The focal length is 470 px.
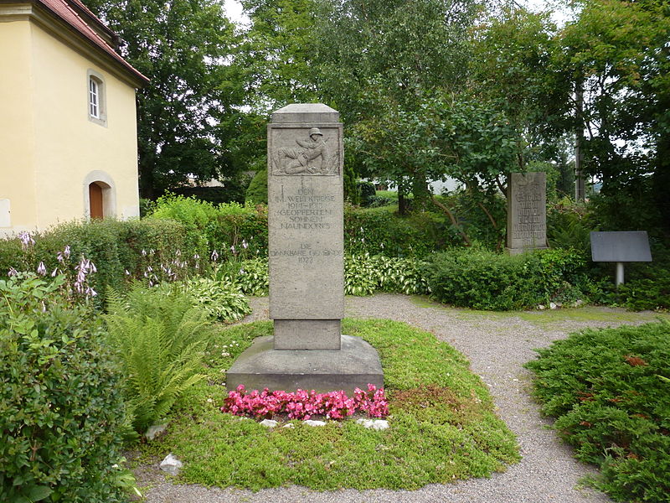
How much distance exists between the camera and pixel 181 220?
1071 centimetres

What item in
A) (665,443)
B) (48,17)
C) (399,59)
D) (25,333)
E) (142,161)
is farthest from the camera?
(142,161)

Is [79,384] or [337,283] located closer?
[79,384]

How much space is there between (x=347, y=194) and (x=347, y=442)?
13.7m

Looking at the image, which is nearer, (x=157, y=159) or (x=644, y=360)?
(x=644, y=360)

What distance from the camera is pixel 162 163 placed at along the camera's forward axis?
23250 mm

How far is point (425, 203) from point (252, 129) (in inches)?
458

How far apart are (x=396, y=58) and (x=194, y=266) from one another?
31.2 ft

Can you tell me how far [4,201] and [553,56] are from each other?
39.3ft

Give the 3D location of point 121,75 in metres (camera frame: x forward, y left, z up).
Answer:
(14.62, 6.61, 5.44)

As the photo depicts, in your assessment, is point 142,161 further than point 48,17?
Yes

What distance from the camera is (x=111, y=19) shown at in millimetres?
21969

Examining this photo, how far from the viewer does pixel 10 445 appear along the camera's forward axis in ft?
6.93

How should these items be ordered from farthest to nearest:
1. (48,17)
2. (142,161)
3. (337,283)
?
(142,161), (48,17), (337,283)

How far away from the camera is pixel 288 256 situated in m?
5.12

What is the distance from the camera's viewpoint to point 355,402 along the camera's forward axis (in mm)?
4344

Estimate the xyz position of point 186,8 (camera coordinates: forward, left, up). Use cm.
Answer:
(2283, 720, 1174)

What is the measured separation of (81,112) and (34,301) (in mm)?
11229

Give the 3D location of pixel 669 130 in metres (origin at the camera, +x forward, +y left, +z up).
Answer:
(8.33, -5.91, 2.14)

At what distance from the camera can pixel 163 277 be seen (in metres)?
8.48

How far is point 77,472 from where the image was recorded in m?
2.33

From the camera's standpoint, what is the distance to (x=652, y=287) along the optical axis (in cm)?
888

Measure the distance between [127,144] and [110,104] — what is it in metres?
1.52
